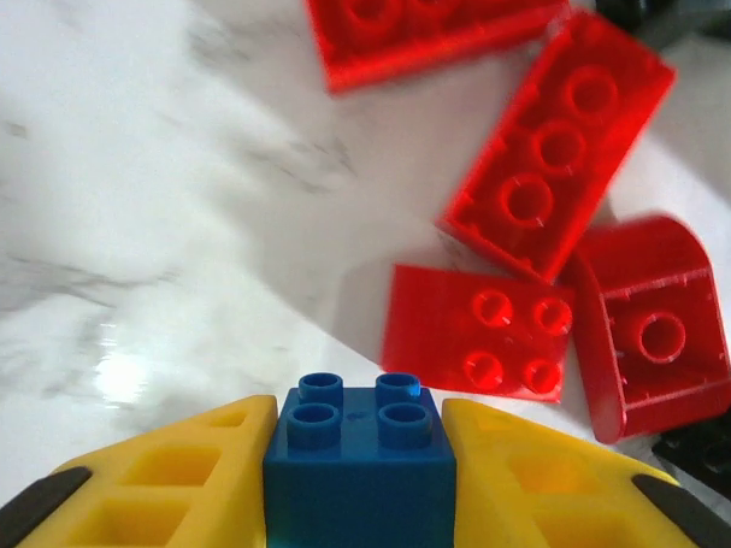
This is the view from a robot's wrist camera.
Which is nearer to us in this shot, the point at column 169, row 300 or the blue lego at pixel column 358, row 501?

blue lego at pixel column 358, row 501

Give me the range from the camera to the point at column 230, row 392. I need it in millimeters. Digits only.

140

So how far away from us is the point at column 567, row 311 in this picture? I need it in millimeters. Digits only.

121

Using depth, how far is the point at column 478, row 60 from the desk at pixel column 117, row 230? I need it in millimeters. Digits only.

118

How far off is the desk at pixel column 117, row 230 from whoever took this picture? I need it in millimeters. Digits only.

136

